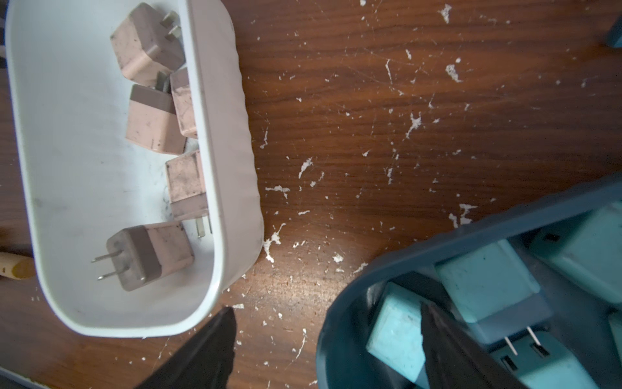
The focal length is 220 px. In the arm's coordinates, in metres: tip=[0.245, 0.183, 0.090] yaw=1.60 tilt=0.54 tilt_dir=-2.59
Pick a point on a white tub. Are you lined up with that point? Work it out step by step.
White tub: at (94, 180)
Where the gripper would land: (331, 311)
Error right in the picture ≈ -0.220 m
Error up in the picture ≈ 0.063 m
Picture right, in the arm's axes = (cos(yaw), sin(yaw)) = (cos(1.60), sin(1.60)) = (-0.029, 1.000)
Picture up, in the arm's axes = (-sin(yaw), cos(yaw)) = (-1.000, -0.029)
Move = error right × picture right + error up × picture up = -0.220 × (-0.029, 1.000) + 0.063 × (-1.000, -0.029) = (-0.057, -0.222) m
New position = tip + move = (0.245, 0.183) + (-0.057, -0.222) = (0.188, -0.039) m
Length of the move = √((-0.057)² + (-0.222)²) = 0.229 m
Lined up (within 0.02 m)? 0.229 ≥ 0.02, so no
